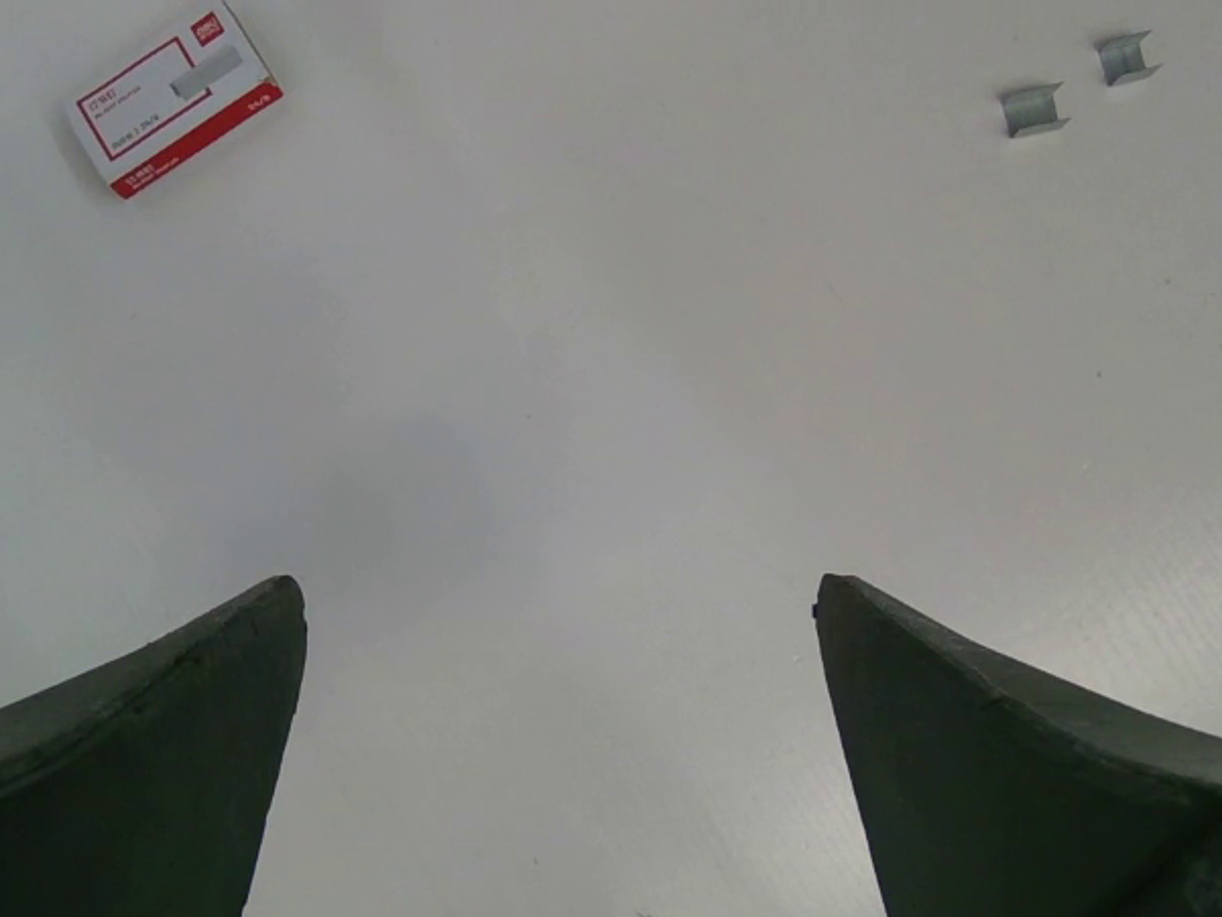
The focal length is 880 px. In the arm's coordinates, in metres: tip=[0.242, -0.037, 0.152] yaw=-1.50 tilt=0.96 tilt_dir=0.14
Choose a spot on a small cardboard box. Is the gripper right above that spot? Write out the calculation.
Small cardboard box: at (190, 86)
Where the gripper would land: (608, 579)
Error right in the image: about -0.141 m
Error up in the image: about 0.171 m
Image right, in the arm's axes = (cos(yaw), sin(yaw)) = (cos(-1.50), sin(-1.50)) = (0.071, -0.997)
Image up, in the arm's axes = (-sin(yaw), cos(yaw)) = (0.997, 0.071)
Move = error right * image right + error up * image up = -0.141 * (0.071, -0.997) + 0.171 * (0.997, 0.071) = (0.160, 0.153) m
Target = tip + move = (0.242, -0.037) + (0.160, 0.153) = (0.402, 0.116) m
Length of the move = sqrt(0.160^2 + 0.153^2) = 0.221 m
Lined up (within 0.02 m)? 0.221 >= 0.02, so no
